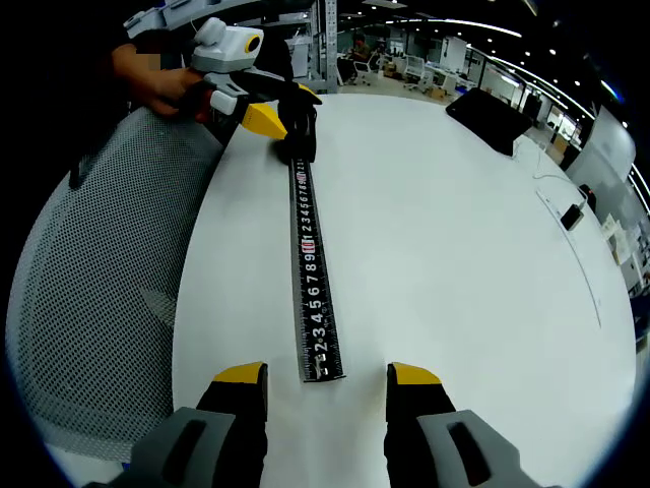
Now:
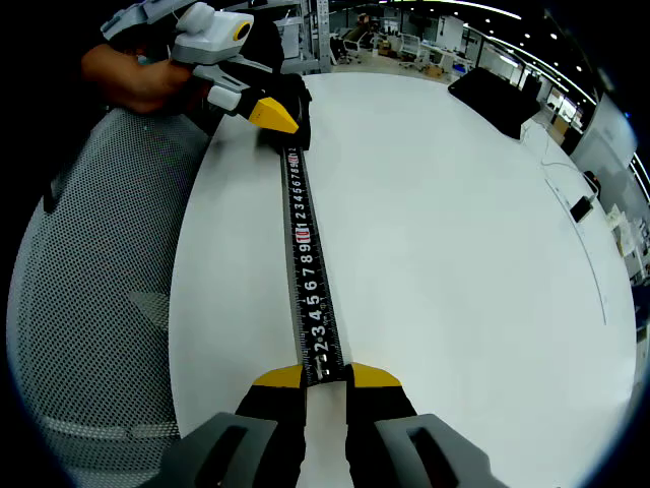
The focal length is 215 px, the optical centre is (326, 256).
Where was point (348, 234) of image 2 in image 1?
[349, 237]
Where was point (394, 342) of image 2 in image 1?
[388, 332]
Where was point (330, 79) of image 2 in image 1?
[336, 99]
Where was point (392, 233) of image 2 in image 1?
[388, 237]
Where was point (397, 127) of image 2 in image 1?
[396, 145]
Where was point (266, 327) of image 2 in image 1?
[271, 315]
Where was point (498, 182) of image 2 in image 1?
[489, 195]
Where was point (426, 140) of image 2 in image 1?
[422, 157]
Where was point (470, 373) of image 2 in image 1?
[462, 366]
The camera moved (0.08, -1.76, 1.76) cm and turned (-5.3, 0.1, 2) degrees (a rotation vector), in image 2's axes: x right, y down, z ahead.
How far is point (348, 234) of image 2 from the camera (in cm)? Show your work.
Same point in image 1: (349, 237)
Lens distortion: small
Corrected for the turn = (349, 237) rotated by (5.3, -0.1, -2) degrees = (348, 216)
Disparity in y = 216 - 234 = -18 px
Pixels from centre = 216 - 256 = -40 px
Depth = (focal length × move down - pixels from centre × move ahead) / disparity = (215 × (-1.76) - (-40) × 1.76) / (-18) = (-378.4 - (-70.4)) / (-18) = -308 / (-18) = 17.1 cm
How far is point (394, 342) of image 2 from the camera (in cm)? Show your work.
Same point in image 1: (388, 332)
Lens distortion: too large to triangulate
Depth ≈ 13.1 cm
